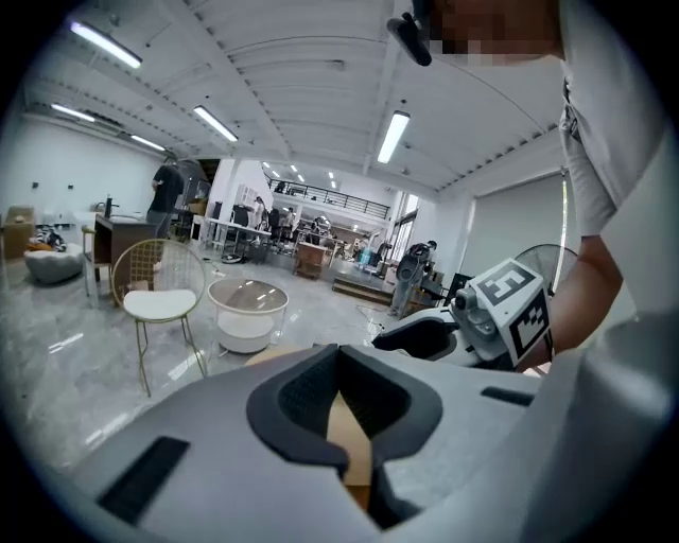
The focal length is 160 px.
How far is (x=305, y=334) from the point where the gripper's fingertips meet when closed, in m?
1.641

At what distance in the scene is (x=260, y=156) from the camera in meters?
3.475

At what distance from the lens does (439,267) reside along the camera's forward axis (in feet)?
9.735

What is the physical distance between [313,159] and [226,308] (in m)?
3.890

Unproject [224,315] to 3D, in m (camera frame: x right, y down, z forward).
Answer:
(-0.872, 0.383, 1.063)

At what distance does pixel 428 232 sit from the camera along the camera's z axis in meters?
3.795

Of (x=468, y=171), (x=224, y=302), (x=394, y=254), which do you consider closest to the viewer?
(x=224, y=302)

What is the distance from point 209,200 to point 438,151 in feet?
18.757

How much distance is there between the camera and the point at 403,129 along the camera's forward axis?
5.073ft

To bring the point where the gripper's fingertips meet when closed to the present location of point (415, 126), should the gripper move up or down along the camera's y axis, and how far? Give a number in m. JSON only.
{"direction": "up", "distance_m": 2.065}

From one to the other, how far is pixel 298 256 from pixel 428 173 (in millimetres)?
3364

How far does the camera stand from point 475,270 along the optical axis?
2.197 m

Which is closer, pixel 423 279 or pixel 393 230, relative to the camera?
pixel 423 279

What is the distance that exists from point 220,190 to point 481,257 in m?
6.606

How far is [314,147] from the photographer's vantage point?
311.6cm

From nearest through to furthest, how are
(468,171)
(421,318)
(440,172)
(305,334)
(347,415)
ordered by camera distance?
(421,318) → (347,415) → (305,334) → (468,171) → (440,172)

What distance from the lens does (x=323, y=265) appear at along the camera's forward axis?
3.975m

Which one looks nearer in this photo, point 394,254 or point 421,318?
point 421,318

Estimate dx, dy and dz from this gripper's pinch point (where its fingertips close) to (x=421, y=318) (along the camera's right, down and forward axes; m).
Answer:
(0.103, 0.016, 0.083)

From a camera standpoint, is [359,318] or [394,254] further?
[394,254]

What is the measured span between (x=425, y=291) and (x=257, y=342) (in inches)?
78.75

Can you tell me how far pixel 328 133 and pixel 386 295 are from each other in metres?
3.601

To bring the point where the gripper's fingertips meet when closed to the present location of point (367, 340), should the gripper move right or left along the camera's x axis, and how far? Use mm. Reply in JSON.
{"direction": "right", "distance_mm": 339}

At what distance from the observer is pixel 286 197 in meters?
5.899

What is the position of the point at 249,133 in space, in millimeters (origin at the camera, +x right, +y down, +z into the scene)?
(-1957, -2977, 2709)

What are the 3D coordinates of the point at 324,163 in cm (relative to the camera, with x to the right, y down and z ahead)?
(-32.2, -246.6, 349.0)

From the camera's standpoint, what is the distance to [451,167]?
2.323m
